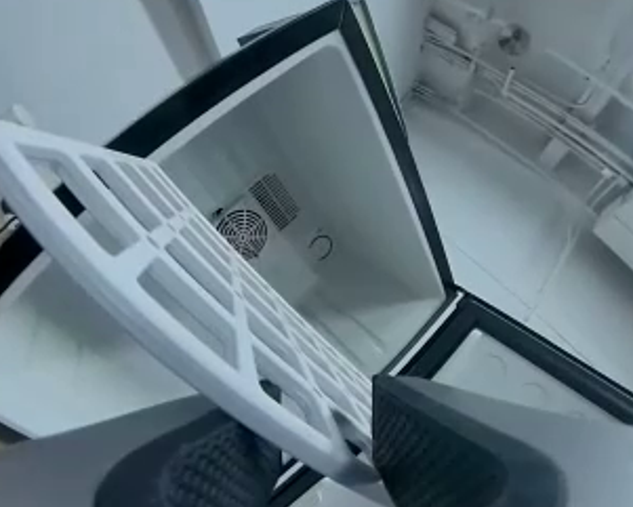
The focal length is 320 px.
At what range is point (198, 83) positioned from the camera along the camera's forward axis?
18.0 centimetres

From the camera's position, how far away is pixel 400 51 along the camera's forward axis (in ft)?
6.258

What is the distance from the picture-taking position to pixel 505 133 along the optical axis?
2.123 meters

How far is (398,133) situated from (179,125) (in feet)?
0.633

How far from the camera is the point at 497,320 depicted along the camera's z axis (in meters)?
0.366

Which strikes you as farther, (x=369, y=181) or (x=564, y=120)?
(x=564, y=120)

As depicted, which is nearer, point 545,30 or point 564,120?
point 545,30

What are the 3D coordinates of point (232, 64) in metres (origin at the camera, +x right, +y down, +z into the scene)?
(-0.057, -0.125, 0.185)

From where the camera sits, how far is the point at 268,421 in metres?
0.082

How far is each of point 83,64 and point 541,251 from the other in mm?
2616

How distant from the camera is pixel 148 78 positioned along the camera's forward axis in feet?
3.253

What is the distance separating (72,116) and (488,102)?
2.499 meters

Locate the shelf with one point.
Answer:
(154, 255)

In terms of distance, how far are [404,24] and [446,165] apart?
106.4 cm

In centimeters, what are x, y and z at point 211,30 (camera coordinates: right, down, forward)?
(-39.7, -82.0, 98.3)

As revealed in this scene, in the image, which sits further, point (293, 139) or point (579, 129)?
point (579, 129)

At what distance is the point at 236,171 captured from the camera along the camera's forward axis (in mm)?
416

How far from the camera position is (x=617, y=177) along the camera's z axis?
1543mm
